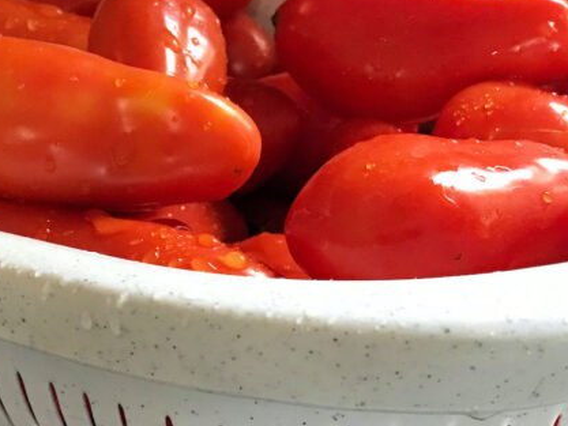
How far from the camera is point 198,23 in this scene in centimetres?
45

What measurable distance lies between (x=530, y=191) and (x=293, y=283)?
9cm

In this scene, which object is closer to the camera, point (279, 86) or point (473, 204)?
point (473, 204)

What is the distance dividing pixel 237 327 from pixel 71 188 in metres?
0.10

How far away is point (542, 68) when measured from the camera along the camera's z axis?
46 cm

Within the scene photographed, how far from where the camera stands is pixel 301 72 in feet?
1.61

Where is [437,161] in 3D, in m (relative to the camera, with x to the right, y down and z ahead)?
(0.05, -0.02, 0.36)

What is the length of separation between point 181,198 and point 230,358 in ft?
0.31

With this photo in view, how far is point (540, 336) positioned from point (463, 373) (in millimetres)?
20

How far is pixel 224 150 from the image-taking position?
368mm

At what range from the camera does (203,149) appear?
37 centimetres

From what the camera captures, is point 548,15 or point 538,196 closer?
point 538,196

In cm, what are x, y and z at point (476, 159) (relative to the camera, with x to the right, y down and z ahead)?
(6, -2, 36)

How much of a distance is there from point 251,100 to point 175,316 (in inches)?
7.7

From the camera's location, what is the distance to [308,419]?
0.33m

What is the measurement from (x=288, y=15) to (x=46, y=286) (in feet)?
0.70

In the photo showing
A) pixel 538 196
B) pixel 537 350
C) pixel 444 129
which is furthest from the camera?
pixel 444 129

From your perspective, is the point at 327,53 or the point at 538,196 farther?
the point at 327,53

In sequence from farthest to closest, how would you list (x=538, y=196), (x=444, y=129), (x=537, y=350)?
(x=444, y=129) → (x=538, y=196) → (x=537, y=350)

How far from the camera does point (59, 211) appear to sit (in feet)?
1.25

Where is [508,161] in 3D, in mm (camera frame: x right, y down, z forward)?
(67, -15, 365)

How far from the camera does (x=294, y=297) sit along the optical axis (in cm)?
30

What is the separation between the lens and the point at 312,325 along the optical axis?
29 cm
